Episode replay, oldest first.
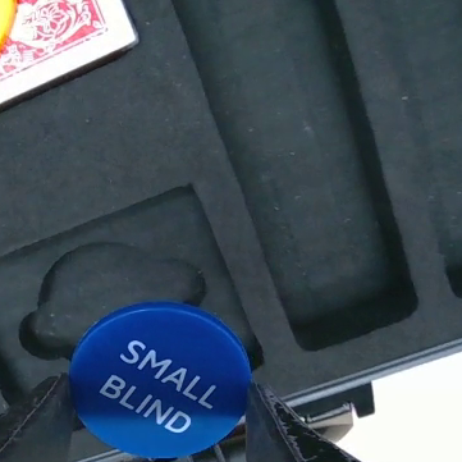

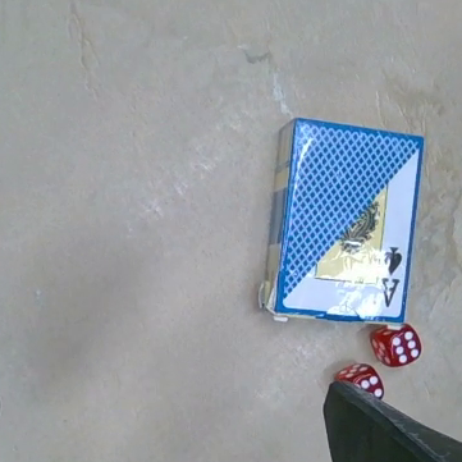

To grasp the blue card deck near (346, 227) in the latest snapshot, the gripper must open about 6.9cm.
